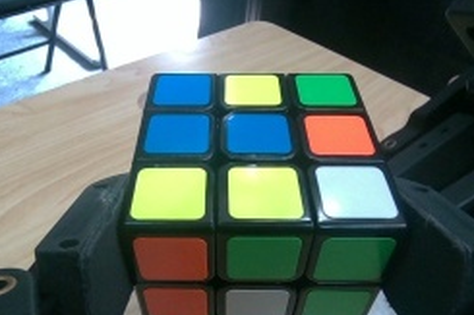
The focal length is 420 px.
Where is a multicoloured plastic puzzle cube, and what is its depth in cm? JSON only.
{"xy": [264, 229], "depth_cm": 7.3}
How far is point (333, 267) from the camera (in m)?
0.081
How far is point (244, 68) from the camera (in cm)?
47.9
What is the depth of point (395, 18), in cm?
120.6
